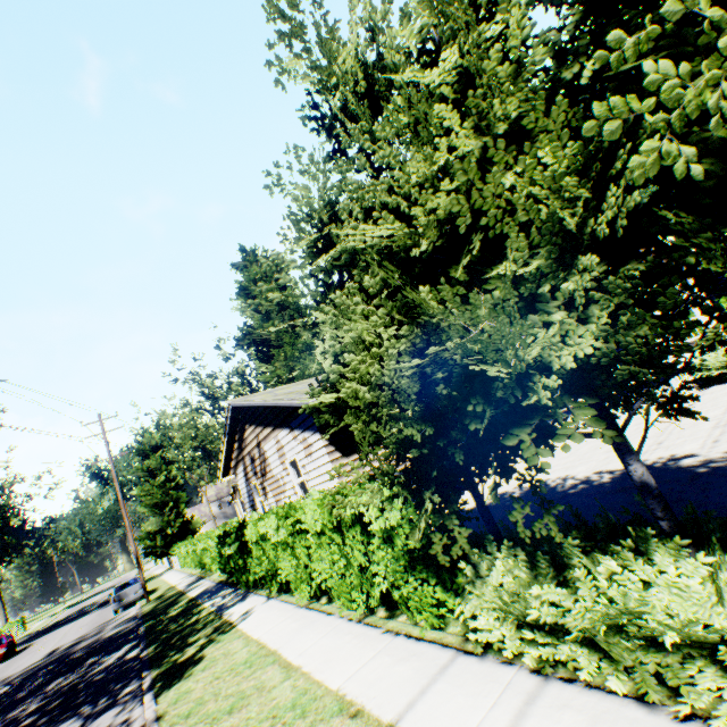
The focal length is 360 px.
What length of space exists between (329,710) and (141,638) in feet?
40.4

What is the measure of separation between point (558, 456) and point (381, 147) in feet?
40.4

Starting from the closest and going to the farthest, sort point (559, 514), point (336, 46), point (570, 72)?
point (570, 72), point (336, 46), point (559, 514)

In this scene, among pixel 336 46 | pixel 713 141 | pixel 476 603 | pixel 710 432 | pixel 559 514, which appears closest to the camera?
pixel 713 141

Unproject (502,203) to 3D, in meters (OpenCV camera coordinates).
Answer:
(0.91, -1.05, 2.39)

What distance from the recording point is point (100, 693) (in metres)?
9.24

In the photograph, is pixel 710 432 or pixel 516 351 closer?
pixel 516 351

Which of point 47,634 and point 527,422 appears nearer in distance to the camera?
point 527,422

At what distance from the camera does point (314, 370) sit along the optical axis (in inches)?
201

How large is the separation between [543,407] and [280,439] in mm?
10839

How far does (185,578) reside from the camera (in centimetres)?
2442

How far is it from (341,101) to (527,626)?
6213mm

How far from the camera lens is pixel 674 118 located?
4.50ft

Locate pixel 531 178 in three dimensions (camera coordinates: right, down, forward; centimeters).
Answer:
(127, -140, 276)

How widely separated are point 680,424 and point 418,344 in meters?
10.5

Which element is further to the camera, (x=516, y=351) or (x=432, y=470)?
(x=432, y=470)

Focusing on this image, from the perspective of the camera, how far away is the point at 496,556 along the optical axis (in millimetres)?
4359

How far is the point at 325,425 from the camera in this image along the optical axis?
10.5m

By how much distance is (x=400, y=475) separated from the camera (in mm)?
4438

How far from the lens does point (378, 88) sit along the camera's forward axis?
4000 mm

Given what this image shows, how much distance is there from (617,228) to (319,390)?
3.85 m

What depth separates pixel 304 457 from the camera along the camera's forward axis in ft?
37.3

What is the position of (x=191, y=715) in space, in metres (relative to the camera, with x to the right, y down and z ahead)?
(-2.74, 5.61, 5.80)
